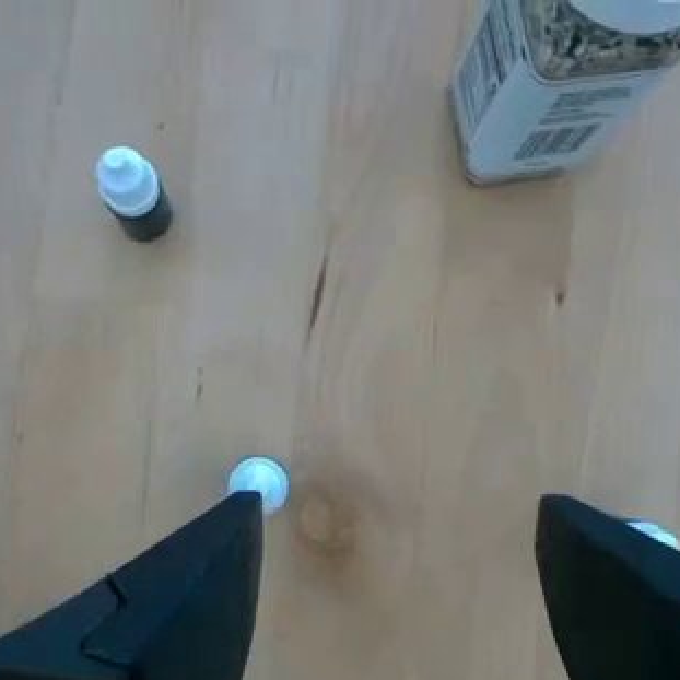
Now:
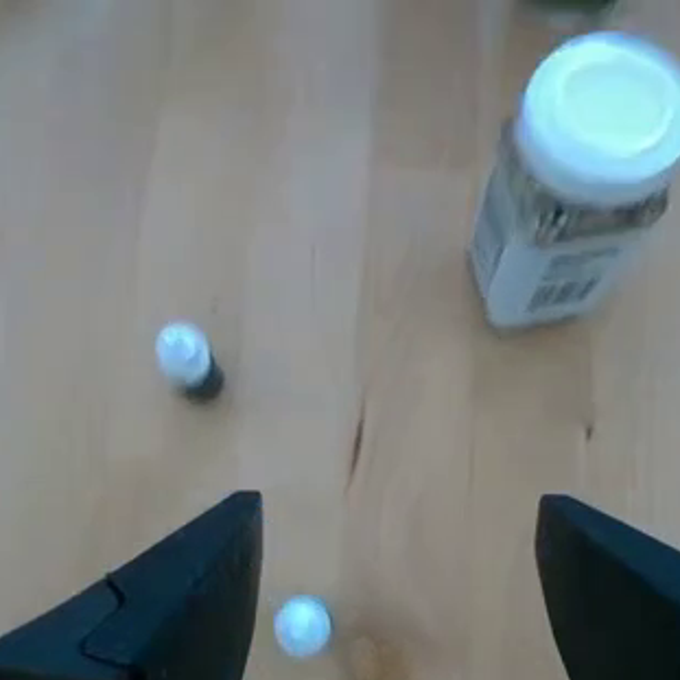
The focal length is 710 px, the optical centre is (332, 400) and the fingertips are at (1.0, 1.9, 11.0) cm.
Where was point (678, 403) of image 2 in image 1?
[653, 273]
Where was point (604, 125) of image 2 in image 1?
out of view
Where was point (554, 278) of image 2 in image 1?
[552, 122]
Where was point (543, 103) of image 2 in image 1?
out of view
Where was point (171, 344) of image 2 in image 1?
[114, 170]
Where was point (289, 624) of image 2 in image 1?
[246, 485]
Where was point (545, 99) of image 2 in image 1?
out of view
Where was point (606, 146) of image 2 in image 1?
out of view
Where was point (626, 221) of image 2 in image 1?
[648, 57]
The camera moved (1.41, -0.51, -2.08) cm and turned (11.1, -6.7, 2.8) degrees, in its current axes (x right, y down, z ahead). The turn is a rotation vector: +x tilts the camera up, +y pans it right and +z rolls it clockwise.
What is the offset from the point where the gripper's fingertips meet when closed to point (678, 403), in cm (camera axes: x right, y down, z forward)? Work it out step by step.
In image 1: (653, 273)
Lens distortion: small
With the camera's turn undone = (653, 273) rotated by (-11.1, 6.7, -2.8) degrees = (748, 390)
Shift in x = 748 - 678 = 70 px
Pixels from centre = 748 - 332 = 416 px
Depth = (focal length * move right - pixels from centre * move ahead) / shift = (710 * 1.41 - 416 * (-2.08)) / 70 = (1001.1 - (-865.28)) / 70 = 1866.38 / 70 = 26.7 cm
Right of the camera = (x - centre x) * depth / focal length = (678 - 332) * 26.7 / 710 = 13.0 cm
Down from the camera = (y - centre y) * depth / focal length = (403 - 400) * 26.7 / 710 = 0.1 cm
From the fingertips = (right, down, depth) - fingertips = (13.0, 0.1, 26.7) - (1.0, 1.9, 11.0) = (12.0, -1.8, 15.7) cm
If I closed now, would that point be between the fingertips? no
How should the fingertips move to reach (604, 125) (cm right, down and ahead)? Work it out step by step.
In image 1: out of view, so can't triangulate
Estimated depth ≈ 18.2 cm
Right of the camera = (x - centre x) * depth / focal length = (604 - 332) * 18.2 / 710 = 7.0 cm
Down from the camera = (y - centre y) * depth / focal length = (125 - 400) * 18.2 / 710 = -7.0 cm
From the fingertips = (right, down, depth) - fingertips = (7.0, -7.0, 18.2) - (1.0, 1.9, 11.0) = (6.0, -8.9, 7.2) cm
If I closed now, would that point be between the fingertips? no
